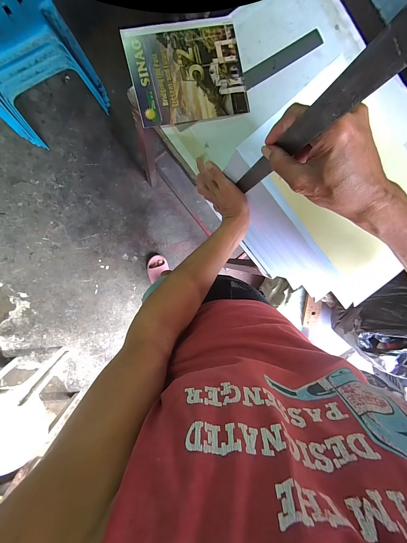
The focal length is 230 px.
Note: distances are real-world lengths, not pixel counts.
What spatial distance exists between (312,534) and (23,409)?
1.17 meters

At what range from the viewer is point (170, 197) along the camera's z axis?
1.36 meters

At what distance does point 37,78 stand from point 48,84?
0.45 m

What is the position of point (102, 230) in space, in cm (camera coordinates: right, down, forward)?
(-58.0, -23.5, 133.6)

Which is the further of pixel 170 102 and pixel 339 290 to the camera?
pixel 170 102

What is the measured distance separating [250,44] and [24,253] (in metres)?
1.40

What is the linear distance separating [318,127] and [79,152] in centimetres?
143.3

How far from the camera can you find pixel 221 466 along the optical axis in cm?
14.4

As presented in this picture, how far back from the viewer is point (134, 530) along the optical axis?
118 millimetres

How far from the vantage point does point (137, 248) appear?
1.36 meters

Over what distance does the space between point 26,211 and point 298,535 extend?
161.0 cm

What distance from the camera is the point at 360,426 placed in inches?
6.96

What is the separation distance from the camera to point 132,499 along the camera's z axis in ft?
0.42

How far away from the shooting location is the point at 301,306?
116.8cm

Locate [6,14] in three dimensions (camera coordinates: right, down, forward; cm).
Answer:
(-61.2, -79.7, 72.0)

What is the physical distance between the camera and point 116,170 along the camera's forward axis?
4.203 feet

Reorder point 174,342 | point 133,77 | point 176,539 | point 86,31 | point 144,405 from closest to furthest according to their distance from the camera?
point 176,539
point 144,405
point 174,342
point 133,77
point 86,31

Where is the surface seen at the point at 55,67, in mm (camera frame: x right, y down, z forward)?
(-559, -769, 876)

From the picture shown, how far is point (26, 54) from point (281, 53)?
80.8cm

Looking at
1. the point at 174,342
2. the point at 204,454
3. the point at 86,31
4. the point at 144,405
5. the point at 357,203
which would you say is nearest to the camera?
the point at 204,454

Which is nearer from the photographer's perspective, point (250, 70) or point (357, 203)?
point (357, 203)

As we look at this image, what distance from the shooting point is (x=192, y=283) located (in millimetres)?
354

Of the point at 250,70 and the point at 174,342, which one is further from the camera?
the point at 250,70
